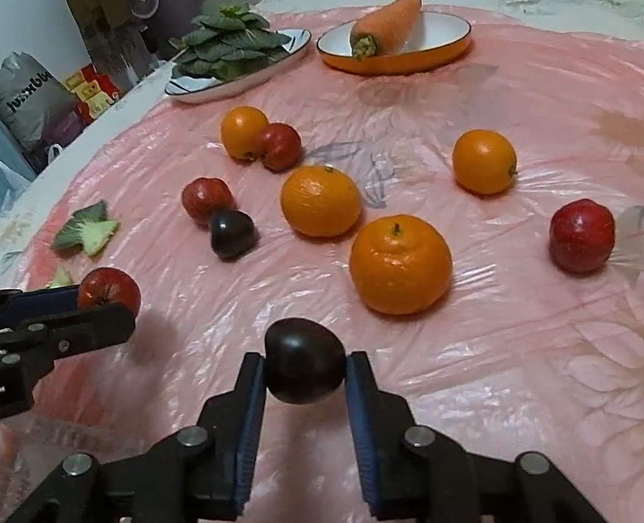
- the spot at <271, 355> z-depth (centimetres): 11.4
- depth at the spot at <428, 358> (centimetres): 14.6
- est. distance the spot at <229, 372> to the spot at <218, 368> (centimetres): 0.6
- the spot at <229, 372> camera range (centimetres): 16.7
